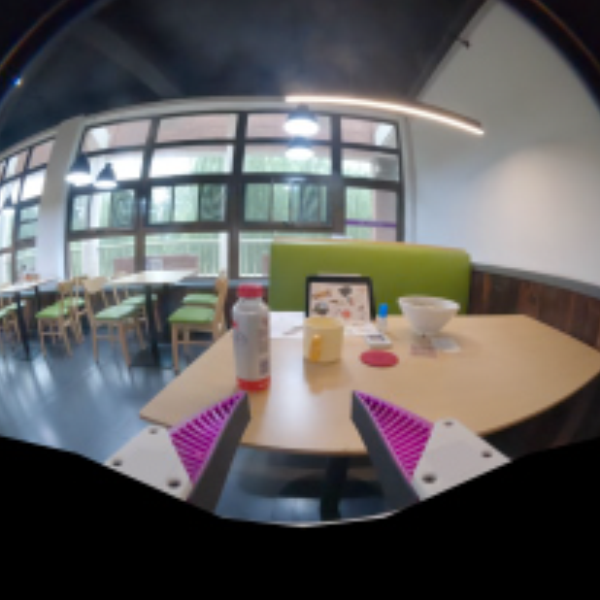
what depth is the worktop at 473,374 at around 433 mm
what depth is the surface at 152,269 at around 3089 mm
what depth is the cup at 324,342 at around 525 mm
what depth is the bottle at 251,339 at around 408 mm
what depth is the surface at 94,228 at around 2618 mm
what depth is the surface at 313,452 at around 275 mm
